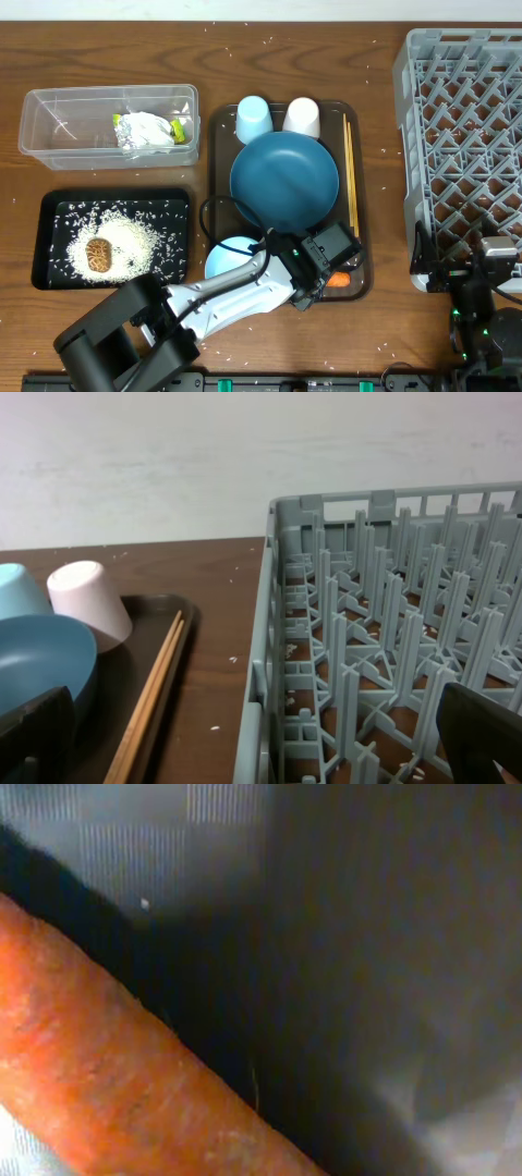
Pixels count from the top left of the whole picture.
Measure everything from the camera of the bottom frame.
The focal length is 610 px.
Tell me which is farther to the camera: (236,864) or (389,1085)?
(389,1085)

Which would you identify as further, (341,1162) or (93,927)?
(341,1162)

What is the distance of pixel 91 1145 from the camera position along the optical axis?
7.2 cm

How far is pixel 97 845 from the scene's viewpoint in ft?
0.242

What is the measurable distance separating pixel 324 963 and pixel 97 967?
32 mm

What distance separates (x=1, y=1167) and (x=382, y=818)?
0.076 metres

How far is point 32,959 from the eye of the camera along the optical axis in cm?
6.8

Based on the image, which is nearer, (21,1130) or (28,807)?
(28,807)

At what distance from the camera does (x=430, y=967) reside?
0.307 feet

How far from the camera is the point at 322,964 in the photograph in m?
0.089

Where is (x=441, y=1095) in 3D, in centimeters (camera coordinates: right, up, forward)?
(3.2, -2.1, 10.7)

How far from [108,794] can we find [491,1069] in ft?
0.258

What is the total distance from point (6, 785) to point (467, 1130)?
0.096 m

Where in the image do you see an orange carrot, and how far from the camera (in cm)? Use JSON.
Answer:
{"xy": [138, 1114], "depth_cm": 7.3}

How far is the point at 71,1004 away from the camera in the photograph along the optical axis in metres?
0.070

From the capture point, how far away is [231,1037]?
0.298ft

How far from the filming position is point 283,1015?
0.091 m

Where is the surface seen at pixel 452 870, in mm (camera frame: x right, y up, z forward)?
(27, 16, 86)
